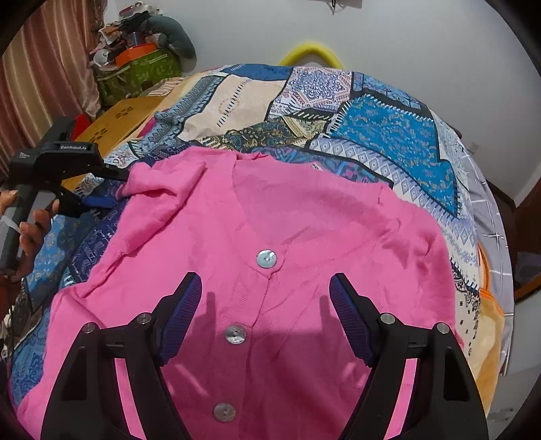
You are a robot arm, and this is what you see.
far object the spot at (245, 400) vs the spot at (251, 186): The spot at (251, 186)
further back: the spot at (180, 219) or the spot at (139, 283): The spot at (180, 219)
the spot at (138, 276)/the spot at (261, 183) closer to camera: The spot at (138, 276)
viewer distance to the spot at (248, 202): 18.2 cm
straight-line distance the spot at (248, 202) to the spot at (180, 219): 6.5 cm
